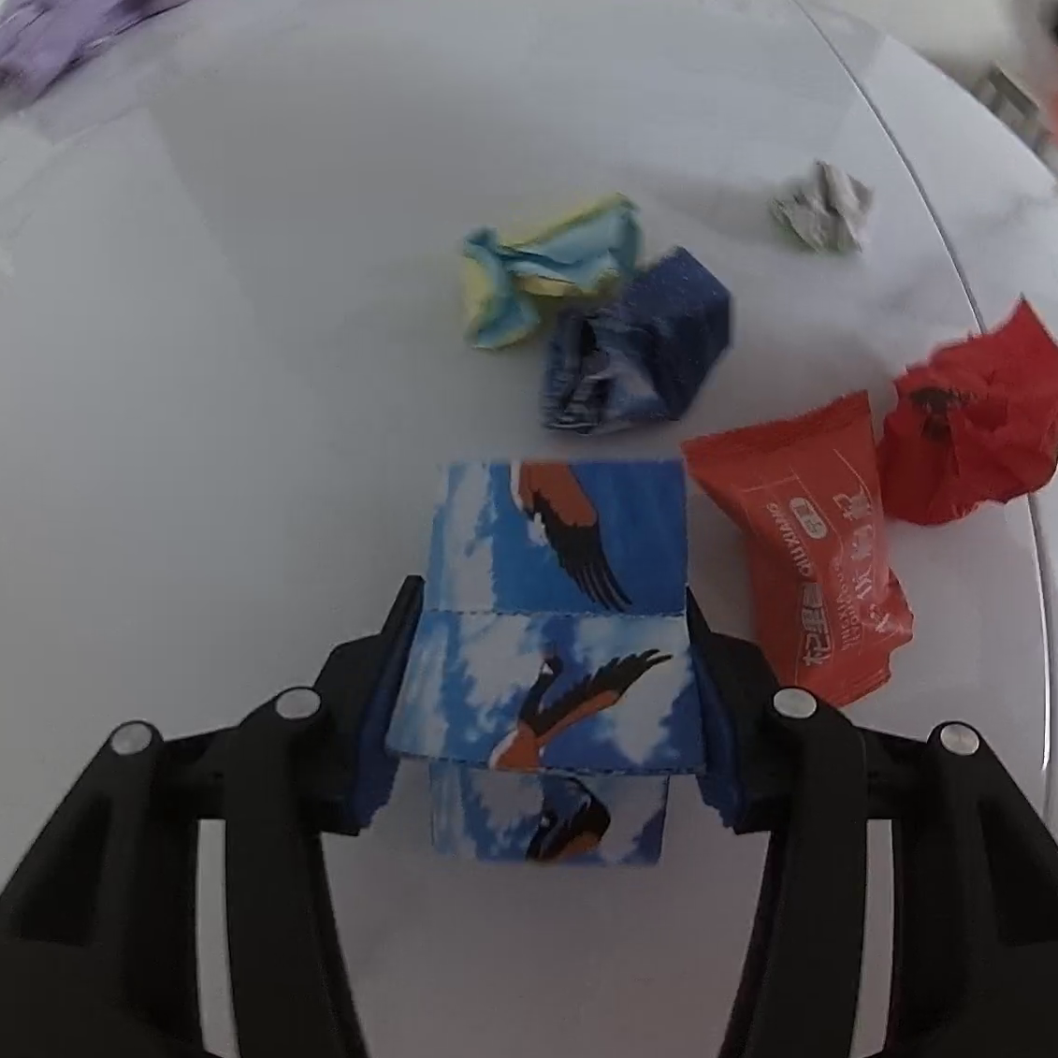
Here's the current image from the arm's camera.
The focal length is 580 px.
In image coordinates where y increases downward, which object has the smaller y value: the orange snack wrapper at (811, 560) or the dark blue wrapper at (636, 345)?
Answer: The dark blue wrapper
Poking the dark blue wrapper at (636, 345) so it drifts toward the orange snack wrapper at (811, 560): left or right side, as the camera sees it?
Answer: Left
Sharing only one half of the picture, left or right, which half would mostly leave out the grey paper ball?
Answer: Left
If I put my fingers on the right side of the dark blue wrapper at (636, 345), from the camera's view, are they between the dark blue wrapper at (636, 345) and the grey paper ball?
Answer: Yes
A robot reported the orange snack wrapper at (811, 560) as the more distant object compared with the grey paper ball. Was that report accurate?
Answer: No
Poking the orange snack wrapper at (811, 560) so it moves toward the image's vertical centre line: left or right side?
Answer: Right
